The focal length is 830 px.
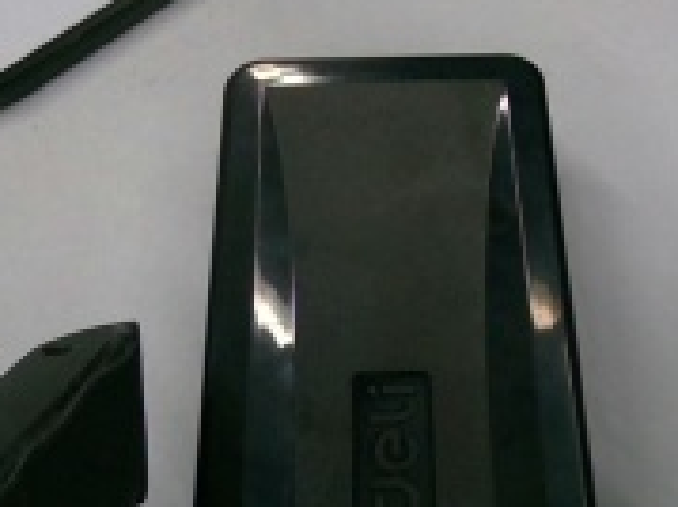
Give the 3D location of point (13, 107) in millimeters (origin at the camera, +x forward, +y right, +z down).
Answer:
(160, -61, -27)

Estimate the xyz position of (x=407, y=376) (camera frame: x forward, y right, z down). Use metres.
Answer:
(0.104, 0.009, 0.016)

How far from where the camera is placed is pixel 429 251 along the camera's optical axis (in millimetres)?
112

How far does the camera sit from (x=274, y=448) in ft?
0.334

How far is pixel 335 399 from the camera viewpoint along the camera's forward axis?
4.07 inches

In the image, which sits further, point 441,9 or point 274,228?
point 441,9

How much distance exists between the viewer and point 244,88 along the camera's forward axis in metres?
0.126

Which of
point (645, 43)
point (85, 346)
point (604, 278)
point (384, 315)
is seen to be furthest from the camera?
point (645, 43)

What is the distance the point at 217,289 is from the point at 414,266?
27mm

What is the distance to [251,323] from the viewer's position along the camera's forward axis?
110mm

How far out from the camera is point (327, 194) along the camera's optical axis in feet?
0.385

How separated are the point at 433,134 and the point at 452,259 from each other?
2.0 cm

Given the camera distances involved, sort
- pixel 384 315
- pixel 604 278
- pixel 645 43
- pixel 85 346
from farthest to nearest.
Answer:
pixel 645 43 → pixel 604 278 → pixel 384 315 → pixel 85 346

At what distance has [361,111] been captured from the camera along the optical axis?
0.123 metres

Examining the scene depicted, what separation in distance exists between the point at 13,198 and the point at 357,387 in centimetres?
8.2

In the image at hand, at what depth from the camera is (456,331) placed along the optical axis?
4.19 inches

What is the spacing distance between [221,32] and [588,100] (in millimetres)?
73

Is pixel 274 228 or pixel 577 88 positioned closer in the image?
pixel 274 228

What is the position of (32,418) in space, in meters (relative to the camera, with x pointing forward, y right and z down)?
(0.072, -0.027, 0.014)

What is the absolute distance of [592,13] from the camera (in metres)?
0.165

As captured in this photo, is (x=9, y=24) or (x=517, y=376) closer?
(x=517, y=376)

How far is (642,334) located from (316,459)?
64mm

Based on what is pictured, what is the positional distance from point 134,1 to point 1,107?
32 millimetres
